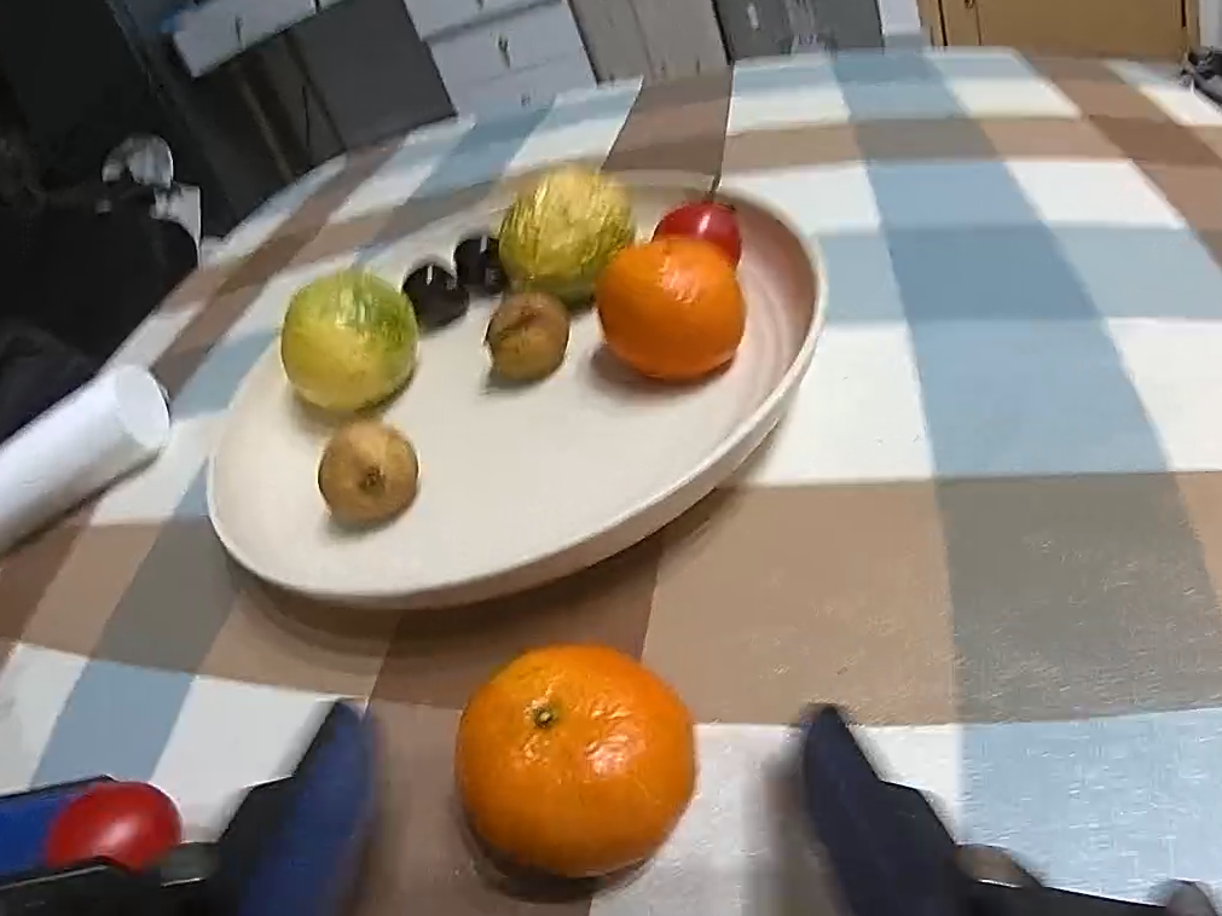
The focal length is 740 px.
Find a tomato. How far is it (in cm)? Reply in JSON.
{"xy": [127, 824], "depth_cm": 11.4}
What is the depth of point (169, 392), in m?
0.346
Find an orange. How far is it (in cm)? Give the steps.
Position in the image: (578, 747)
Opposite edges: (456, 761), (694, 761)
Span in the image = 694 - 456 = 238 px
True span ≈ 3.9 cm
Distance from the camera = focal length × true span / span in the image = 740 × 3.9 / 238 = 12.1 cm
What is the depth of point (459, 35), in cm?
141.2
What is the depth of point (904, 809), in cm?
8.6
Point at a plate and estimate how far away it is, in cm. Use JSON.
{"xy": [544, 480], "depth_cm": 19.8}
